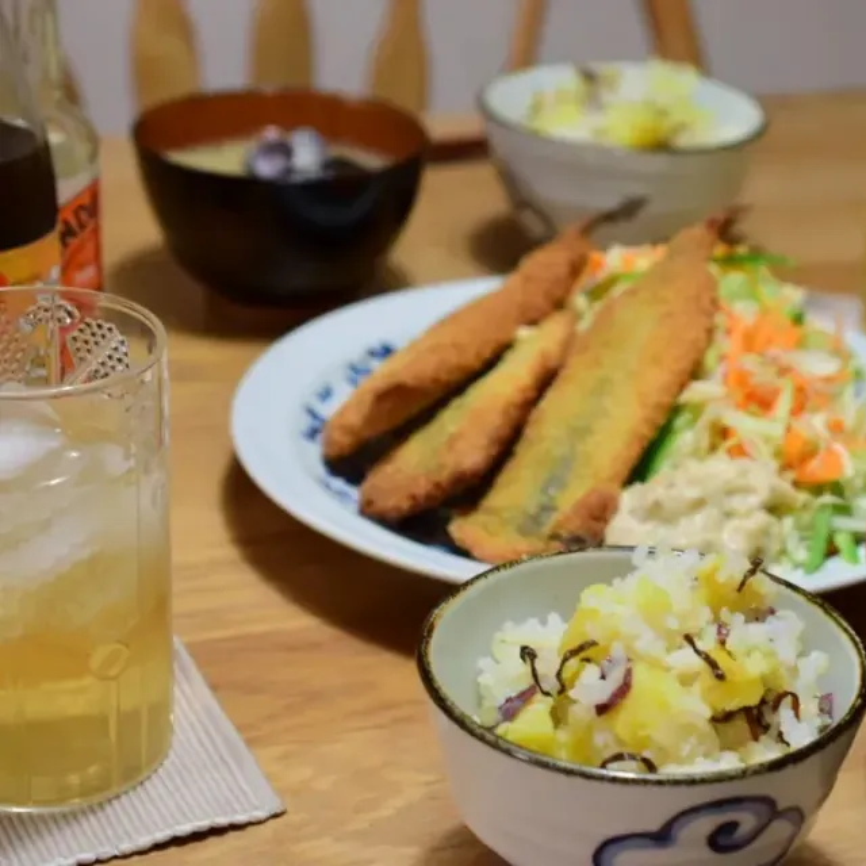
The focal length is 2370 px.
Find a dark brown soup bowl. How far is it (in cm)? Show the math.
Position in the image: (282, 213)
Endpoints: (146, 186), (412, 204)
Size in the image = sqrt((412 - 146)^2 + (204 - 186)^2) = 267 px
Actual size: about 10.2 cm
Depth = focal length * actual size / size in the image = 2370 * 10.2 / 267 = 90.5 cm
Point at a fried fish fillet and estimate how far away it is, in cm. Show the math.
Position in the image: (601, 409)
Endpoints: (498, 560), (728, 214)
Size in the image = sqrt((728 - 498)^2 + (560 - 214)^2) = 415 px
Actual size: about 14.0 cm
Depth = focal length * actual size / size in the image = 2370 * 14.0 / 415 = 80.0 cm
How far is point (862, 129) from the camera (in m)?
1.23
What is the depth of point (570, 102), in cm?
104.6
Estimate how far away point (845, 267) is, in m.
1.03
